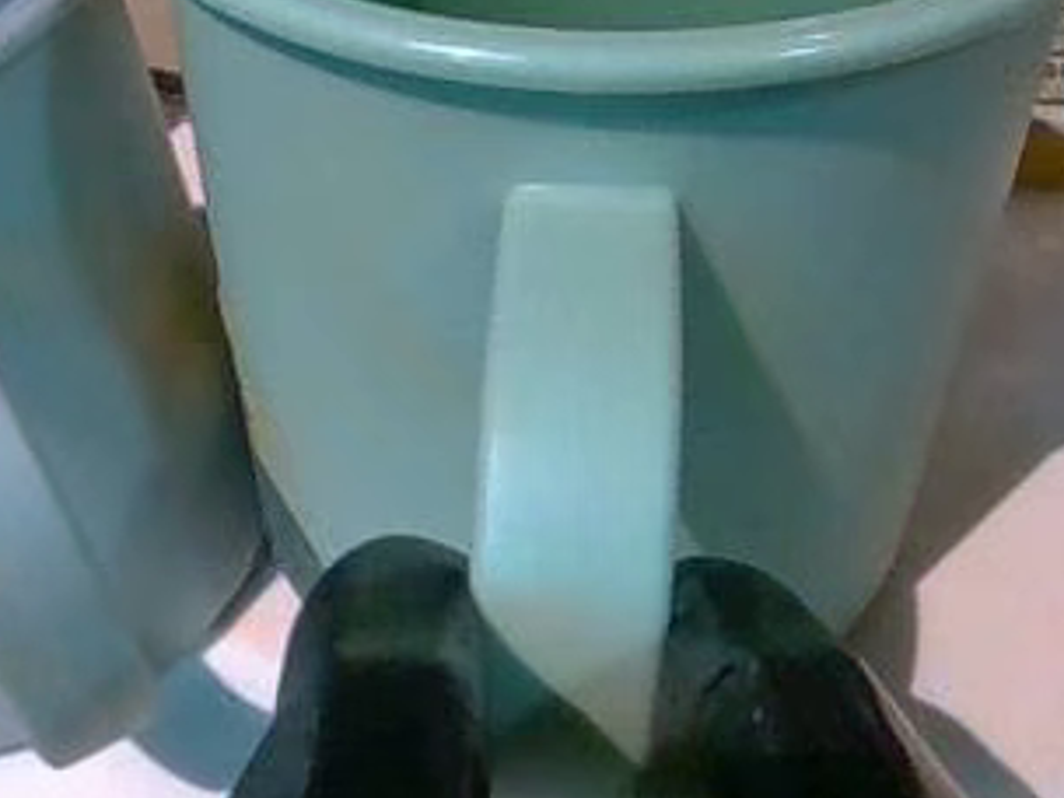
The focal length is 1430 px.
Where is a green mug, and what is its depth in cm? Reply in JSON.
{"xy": [638, 131], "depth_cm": 10.3}
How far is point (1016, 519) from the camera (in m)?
0.165
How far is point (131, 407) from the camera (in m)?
0.149
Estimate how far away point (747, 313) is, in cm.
11.8
